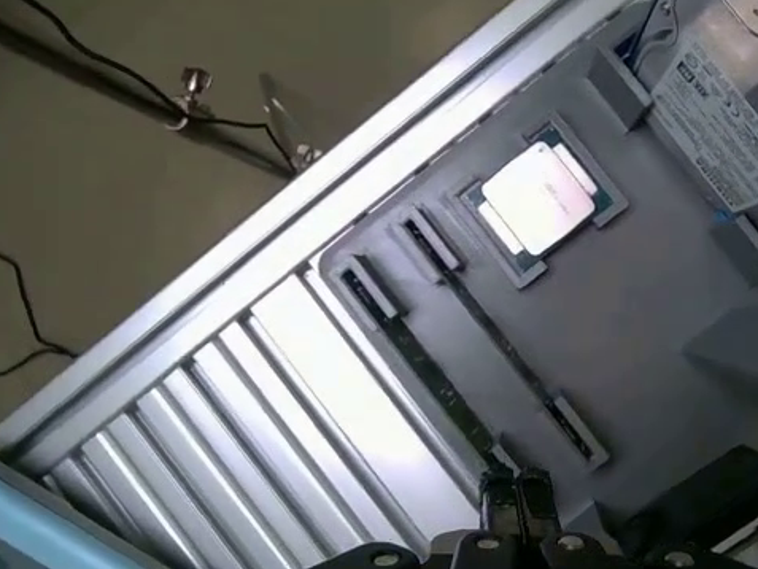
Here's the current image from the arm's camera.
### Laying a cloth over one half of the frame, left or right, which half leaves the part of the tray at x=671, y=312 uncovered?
Left.

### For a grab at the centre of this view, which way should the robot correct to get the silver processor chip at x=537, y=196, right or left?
Right.

